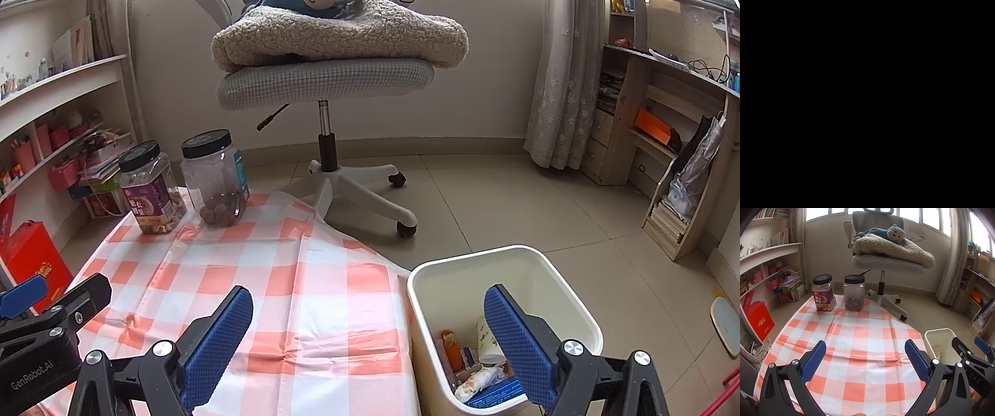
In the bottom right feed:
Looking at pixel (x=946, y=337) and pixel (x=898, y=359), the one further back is pixel (x=946, y=337).
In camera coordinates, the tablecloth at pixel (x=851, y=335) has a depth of 36 cm.
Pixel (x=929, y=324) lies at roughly 81 cm from the camera.
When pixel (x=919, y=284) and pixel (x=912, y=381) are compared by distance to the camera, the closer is pixel (x=912, y=381).
